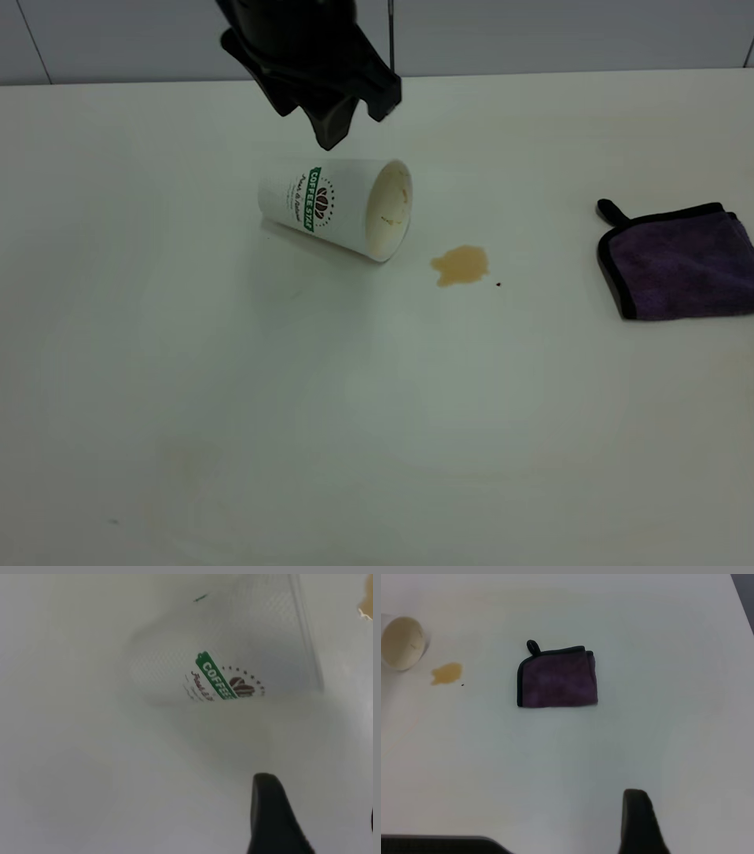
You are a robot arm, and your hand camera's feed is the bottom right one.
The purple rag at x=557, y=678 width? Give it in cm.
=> Looks like 12.8 cm.
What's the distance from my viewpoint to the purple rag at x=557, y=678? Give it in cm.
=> Approximately 57.5 cm.
